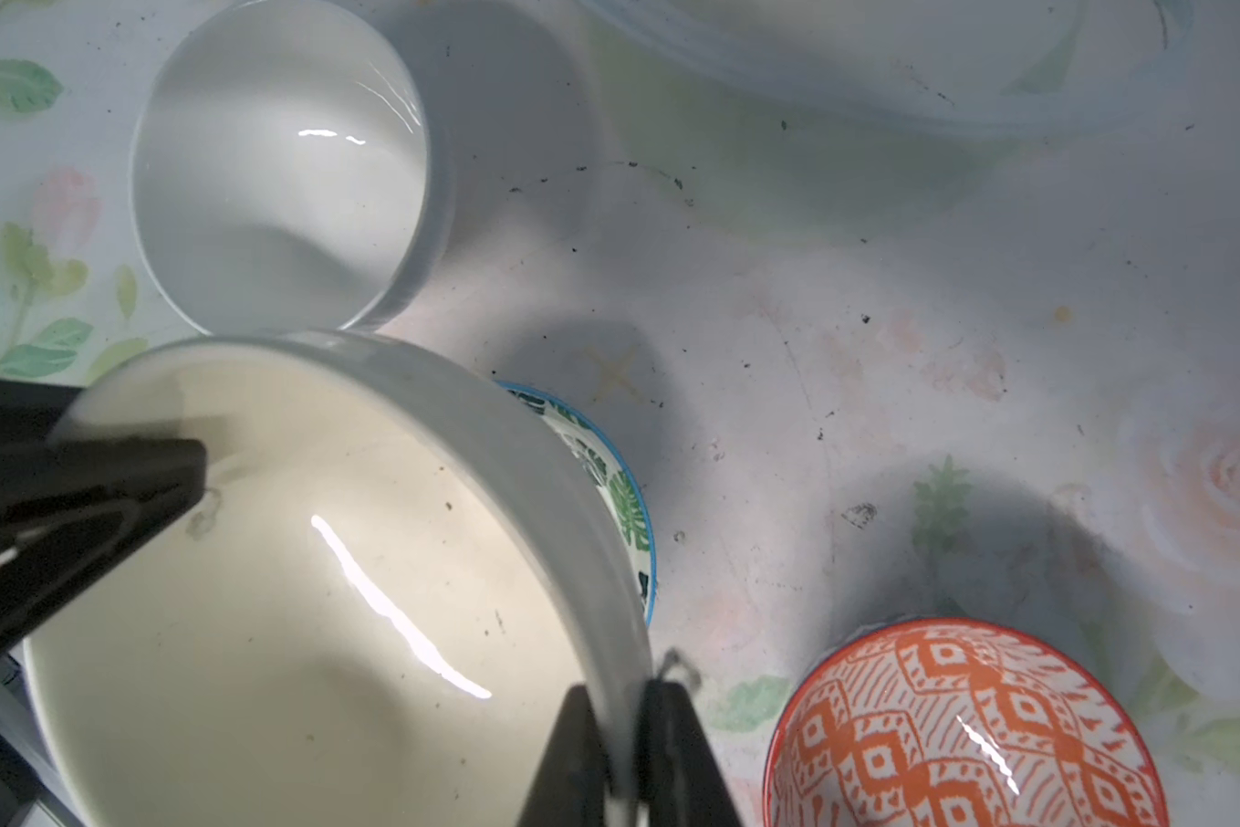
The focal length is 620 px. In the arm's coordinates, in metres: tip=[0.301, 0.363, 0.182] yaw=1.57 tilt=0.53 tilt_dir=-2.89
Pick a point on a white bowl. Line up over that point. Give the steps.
White bowl: at (295, 194)
Spot straight below the gripper: (613, 706)
Error right in the image ~ -0.173 m
Error up in the image ~ 0.127 m
Image right, in the arm's axes = (cos(yaw), sin(yaw)) = (cos(1.57), sin(1.57)) = (0.001, 1.000)
Image up, in the arm's axes = (-sin(yaw), cos(yaw)) = (-1.000, 0.001)
Move = error right * image right + error up * image up = -0.173 * (0.001, 1.000) + 0.127 * (-1.000, 0.001) = (-0.127, -0.173) m
Target = tip + move = (0.301, 0.363) + (-0.127, -0.173) = (0.174, 0.190) m
Distance to move = sqrt((-0.127)**2 + (-0.173)**2) = 0.215 m
Lined up before the move (within 0.02 m)? 0.215 >= 0.02, so no
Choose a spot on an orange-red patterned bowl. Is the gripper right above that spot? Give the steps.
Orange-red patterned bowl: at (958, 761)
Spot straight below the gripper: (613, 706)
Error right in the image ~ 0.110 m
Error up in the image ~ -0.085 m
Image right, in the arm's axes = (cos(yaw), sin(yaw)) = (cos(1.57), sin(1.57)) = (0.001, 1.000)
Image up, in the arm's axes = (-sin(yaw), cos(yaw)) = (-1.000, 0.001)
Move = error right * image right + error up * image up = 0.110 * (0.001, 1.000) + (-0.085) * (-1.000, 0.001) = (0.085, 0.110) m
Target = tip + move = (0.301, 0.363) + (0.085, 0.110) = (0.386, 0.473) m
Distance to move = sqrt(0.085**2 + 0.110**2) = 0.139 m
Lined up (within 0.02 m)? 0.139 >= 0.02, so no
